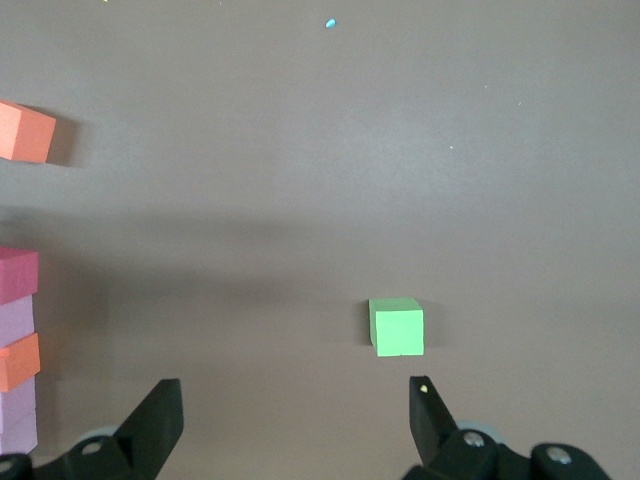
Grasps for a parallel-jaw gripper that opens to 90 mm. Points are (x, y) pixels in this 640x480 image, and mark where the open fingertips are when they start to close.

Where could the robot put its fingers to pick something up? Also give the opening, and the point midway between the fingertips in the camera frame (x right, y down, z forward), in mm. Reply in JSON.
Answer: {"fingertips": [[366, 325], [424, 323]], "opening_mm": 78, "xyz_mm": [97, 111, 515]}

